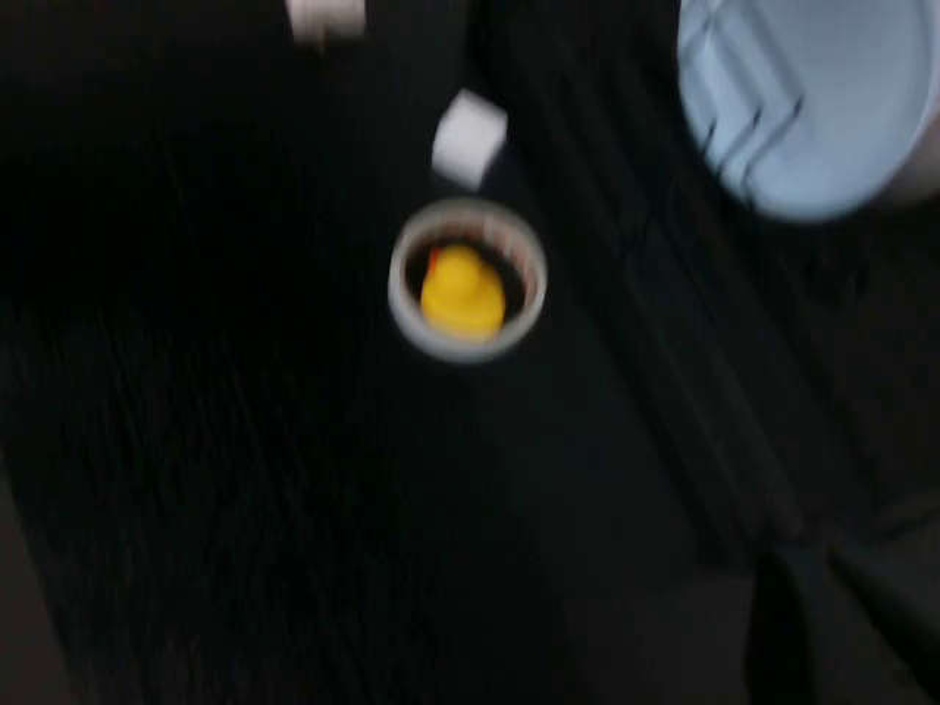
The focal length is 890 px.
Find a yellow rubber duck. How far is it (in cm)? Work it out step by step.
Position in the image: (461, 293)
Edges: (423, 282), (505, 302)
Size in the image = sqrt((505 - 423)^2 + (302 - 282)^2) = 84 px
Actual size ≈ 4.8 cm
Distance from the camera = focal length * actual size / size in the image = 890 * 4.8 / 84 = 50.9 cm
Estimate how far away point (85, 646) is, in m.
0.435
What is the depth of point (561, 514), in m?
0.498
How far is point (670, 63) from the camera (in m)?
0.585
